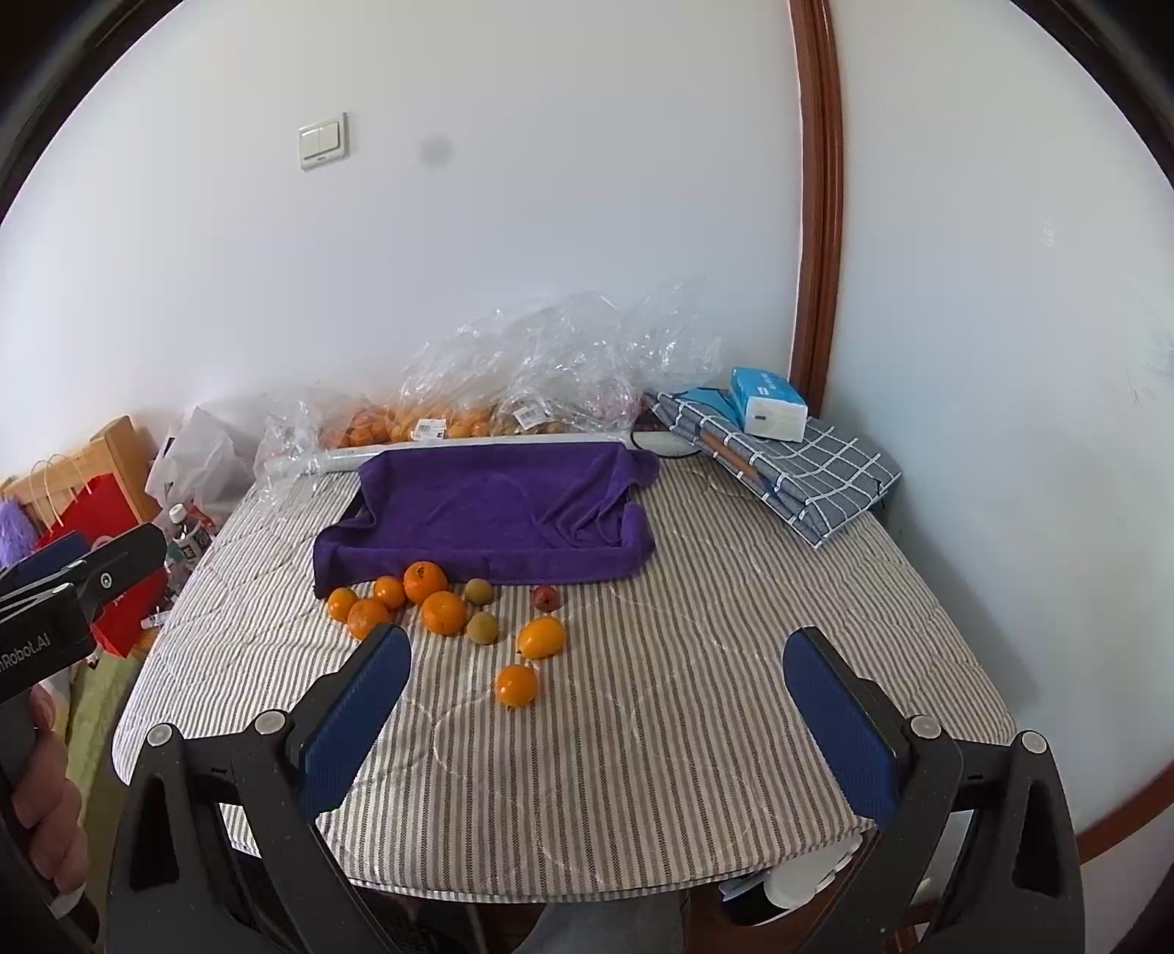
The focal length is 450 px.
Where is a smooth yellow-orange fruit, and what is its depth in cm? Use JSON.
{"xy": [544, 637], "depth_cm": 34.9}
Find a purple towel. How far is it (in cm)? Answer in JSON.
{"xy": [495, 511], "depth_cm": 51.4}
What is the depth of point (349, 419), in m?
0.615
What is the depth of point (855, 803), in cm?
6.4
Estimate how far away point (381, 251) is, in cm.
58.1
